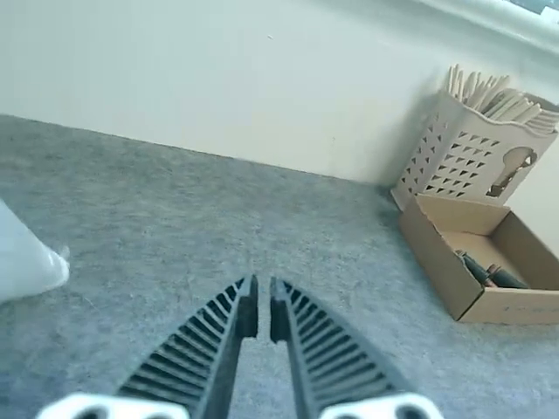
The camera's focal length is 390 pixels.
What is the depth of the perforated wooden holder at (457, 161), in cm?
51.0
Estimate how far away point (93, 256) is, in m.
0.324
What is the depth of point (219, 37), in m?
0.431
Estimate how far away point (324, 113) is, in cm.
50.2
